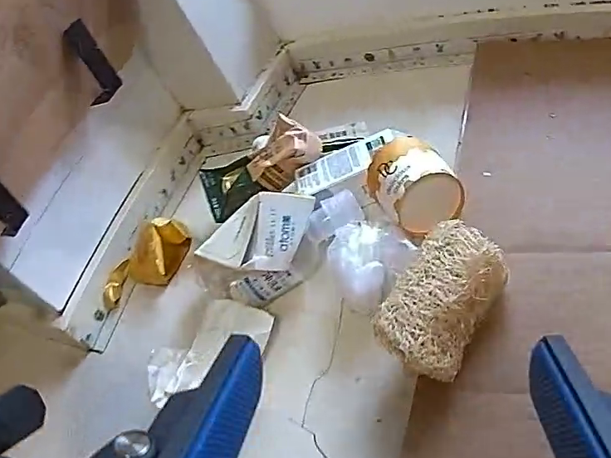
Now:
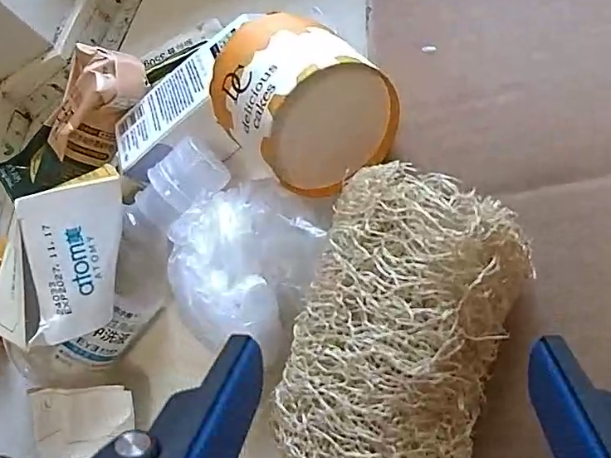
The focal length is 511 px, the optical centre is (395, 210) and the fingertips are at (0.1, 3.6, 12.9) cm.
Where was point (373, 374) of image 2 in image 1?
[429, 298]
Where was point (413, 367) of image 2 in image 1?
[446, 299]
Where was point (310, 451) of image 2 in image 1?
[394, 326]
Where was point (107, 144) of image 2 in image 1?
[284, 180]
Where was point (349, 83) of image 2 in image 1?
[442, 182]
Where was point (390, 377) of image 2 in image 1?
[436, 301]
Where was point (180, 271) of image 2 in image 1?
[337, 252]
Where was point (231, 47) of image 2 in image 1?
[385, 149]
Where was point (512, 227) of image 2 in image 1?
[500, 256]
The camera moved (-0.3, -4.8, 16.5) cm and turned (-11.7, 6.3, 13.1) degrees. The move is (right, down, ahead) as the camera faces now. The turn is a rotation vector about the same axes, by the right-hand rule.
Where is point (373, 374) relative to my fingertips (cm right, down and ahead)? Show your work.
Match in image 1: (429, 298)
Lens distortion: small
With the camera's turn undone = (429, 298) rotated by (11.7, -6.3, -13.1) degrees = (380, 190)
Disparity in y = 190 - 374 = -184 px
Pixels from centre = 190 - 210 = -20 px
Depth = (focal length * move down - pixels from centre * move ahead) / disparity = (511 * (-4.8) - (-20) * 16.5) / (-184) = (-2452.8 - (-330)) / (-184) = -2122.8 / (-184) = 11.5 cm
Right of the camera = (x - centre x) * depth / focal length = (373 - 395) * 11.5 / 511 = -0.5 cm
Down from the camera = (y - centre y) * depth / focal length = (374 - 210) * 11.5 / 511 = 3.7 cm
Offset = (right, down, depth) - fingertips = (-0.5, 3.7, 11.5) - (0.1, 3.6, 12.9) = (-0.6, 0.1, -1.4) cm
Would the fingertips close on that exact spot? yes
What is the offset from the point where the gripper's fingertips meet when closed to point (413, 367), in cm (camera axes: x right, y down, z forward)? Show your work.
Match in image 1: (446, 299)
Lens distortion: small
With the camera's turn undone = (446, 299) rotated by (11.7, -6.3, -13.1) degrees = (396, 187)
Disparity in y = 187 - 367 = -180 px
Pixels from centre = 187 - 210 = -23 px
Depth = (focal length * move down - pixels from centre * move ahead) / disparity = (511 * (-4.8) - (-23) * 16.5) / (-180) = (-2452.8 - (-379.5)) / (-180) = -2073.3 / (-180) = 11.5 cm
Right of the camera ~ 0.4 cm
Down from the camera ~ 3.7 cm
Offset = (right, down, depth) - fingertips = (0.4, 3.7, 11.5) - (0.1, 3.6, 12.9) = (0.3, 0.1, -1.4) cm
Would the fingertips close on that exact spot? yes
